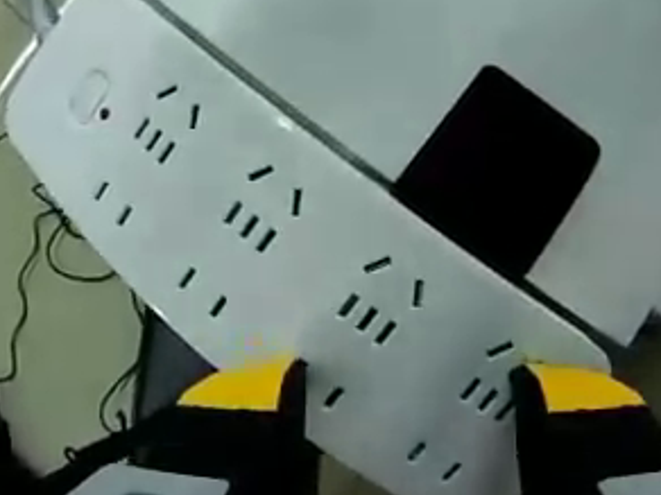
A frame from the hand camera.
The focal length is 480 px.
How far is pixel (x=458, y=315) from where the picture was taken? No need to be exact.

13 cm.

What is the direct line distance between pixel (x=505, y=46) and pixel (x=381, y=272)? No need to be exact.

9 cm.

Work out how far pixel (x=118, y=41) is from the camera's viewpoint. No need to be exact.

14 cm.

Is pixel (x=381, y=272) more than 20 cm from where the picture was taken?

No.

